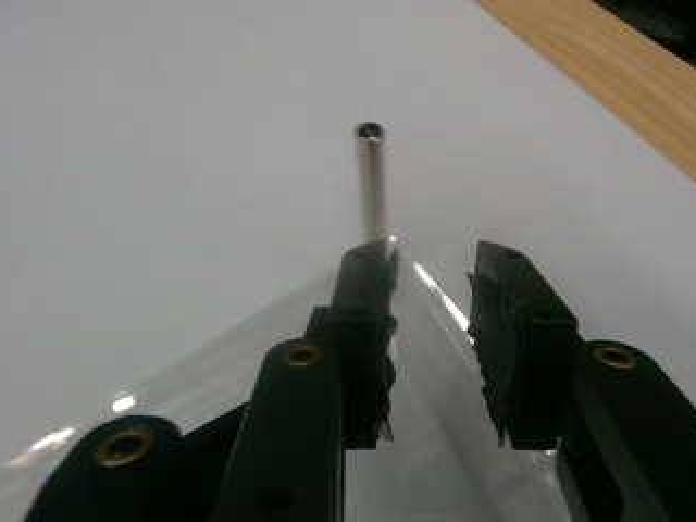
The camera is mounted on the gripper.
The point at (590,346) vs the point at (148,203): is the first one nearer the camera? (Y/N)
Y

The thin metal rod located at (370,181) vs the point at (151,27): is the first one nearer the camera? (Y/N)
Y

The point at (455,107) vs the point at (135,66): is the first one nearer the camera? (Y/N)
Y

